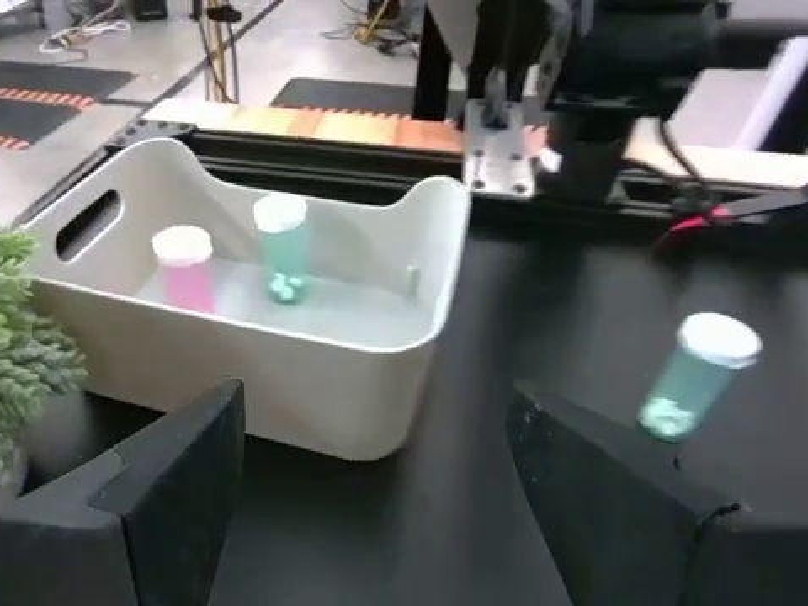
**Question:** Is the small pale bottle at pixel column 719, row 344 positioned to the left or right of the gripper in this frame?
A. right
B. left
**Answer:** A

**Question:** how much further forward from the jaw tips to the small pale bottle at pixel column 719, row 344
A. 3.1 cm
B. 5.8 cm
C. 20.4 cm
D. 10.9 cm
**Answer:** D

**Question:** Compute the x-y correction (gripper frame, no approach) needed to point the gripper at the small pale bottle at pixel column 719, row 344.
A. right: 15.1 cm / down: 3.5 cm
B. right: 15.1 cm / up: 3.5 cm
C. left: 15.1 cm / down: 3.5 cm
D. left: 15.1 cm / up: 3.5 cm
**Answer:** A

